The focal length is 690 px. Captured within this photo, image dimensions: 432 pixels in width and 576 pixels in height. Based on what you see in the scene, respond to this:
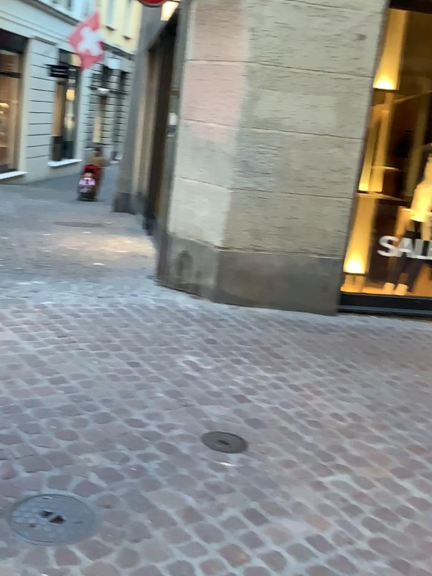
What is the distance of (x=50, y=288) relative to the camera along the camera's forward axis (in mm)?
4715

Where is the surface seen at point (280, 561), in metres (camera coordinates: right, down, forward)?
(0.20, 0.85, 2.23)

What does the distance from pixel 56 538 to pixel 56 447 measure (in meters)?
0.55

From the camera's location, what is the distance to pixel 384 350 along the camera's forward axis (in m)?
4.66

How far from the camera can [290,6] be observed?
4645 millimetres

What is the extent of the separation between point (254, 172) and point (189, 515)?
10.0 feet

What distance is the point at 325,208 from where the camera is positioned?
16.2 feet

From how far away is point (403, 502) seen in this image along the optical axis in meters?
2.75

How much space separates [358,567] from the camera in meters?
2.28

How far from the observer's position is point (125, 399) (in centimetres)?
320

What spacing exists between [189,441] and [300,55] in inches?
116

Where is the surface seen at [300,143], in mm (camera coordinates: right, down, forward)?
(595, -1025, 4837)

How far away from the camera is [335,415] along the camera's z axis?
3470 millimetres

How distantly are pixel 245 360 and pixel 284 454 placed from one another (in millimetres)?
1130

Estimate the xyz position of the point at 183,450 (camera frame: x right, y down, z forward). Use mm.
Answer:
(-132, 649, 2814)

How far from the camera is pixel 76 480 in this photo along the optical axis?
246cm
